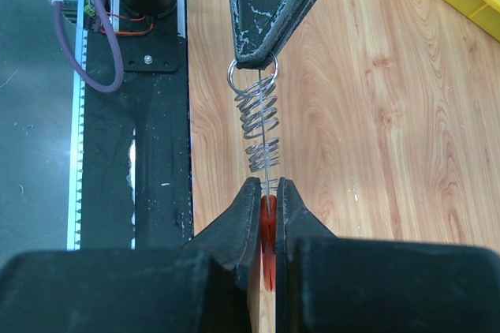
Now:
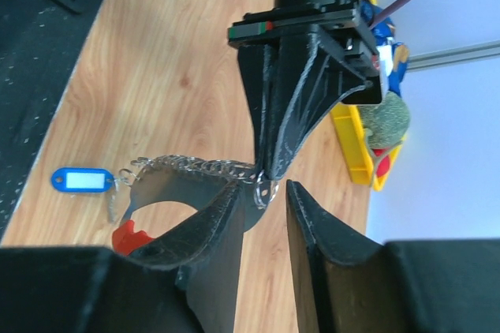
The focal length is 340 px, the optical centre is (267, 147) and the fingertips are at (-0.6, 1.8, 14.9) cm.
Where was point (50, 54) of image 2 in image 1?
[171, 108]
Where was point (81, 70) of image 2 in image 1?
[194, 107]
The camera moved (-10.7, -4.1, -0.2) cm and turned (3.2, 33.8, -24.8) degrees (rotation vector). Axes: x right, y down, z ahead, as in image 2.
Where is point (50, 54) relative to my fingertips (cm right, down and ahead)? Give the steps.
In image 1: (171, 108)
Lens distortion: small
Corrected for the turn = (171, 108) rotated by (-3.2, -33.8, 24.8) degrees = (-79, 6)
Parallax in x = -79 − 50 = -129 px
Pixels from centre = -79 − 267 = -346 px
Depth = (focal length × move right − pixels from centre × move ahead) / parallax = (340 × (-10.7) − (-346) × (-0.2)) / (-129) = (-3638 − 69.2) / (-129) = -3707.2 / (-129) = 28.7 cm
Right of the camera ≈ -18.6 cm
Down from the camera ≈ -7.9 cm
Offset = (right, down, depth) − fingertips = (-18.6, -7.9, 28.7) − (-0.6, 1.8, 14.9) = (-18.0, -9.7, 13.8) cm
Between the fingers? no
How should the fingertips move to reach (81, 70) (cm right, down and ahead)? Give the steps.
In image 1: (194, 107)
Lens distortion: small
Corrected for the turn = (194, 107) rotated by (-3.2, -33.8, 24.8) degrees = (-39, 25)
Parallax in x = -39 − 81 = -120 px
Pixels from centre = -39 − 267 = -306 px
Depth = (focal length × move right − pixels from centre × move ahead) / parallax = (340 × (-10.7) − (-306) × (-0.2)) / (-120) = (-3638 − 61.2) / (-120) = -3699.2 / (-120) = 30.8 cm
Right of the camera ≈ -17.1 cm
Down from the camera ≈ -7.0 cm
Offset = (right, down, depth) − fingertips = (-17.1, -7.0, 30.8) − (-0.6, 1.8, 14.9) = (-16.5, -8.8, 15.9) cm
Between the fingers? no
